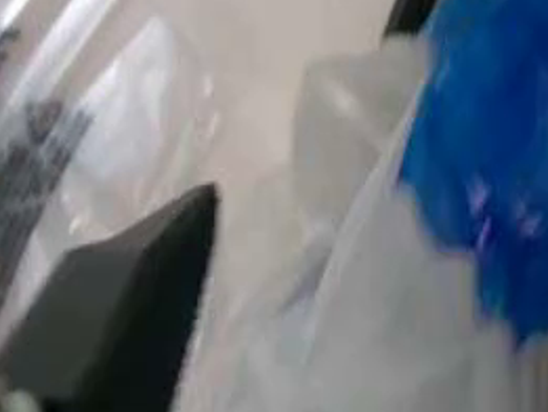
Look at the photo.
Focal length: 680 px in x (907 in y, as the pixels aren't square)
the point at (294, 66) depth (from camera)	565 millimeters.
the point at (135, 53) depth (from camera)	414 millimeters.
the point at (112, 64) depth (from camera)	409 millimeters.
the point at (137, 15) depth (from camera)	410 millimeters.
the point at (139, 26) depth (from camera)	412 millimeters.
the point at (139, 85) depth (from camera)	419 millimeters.
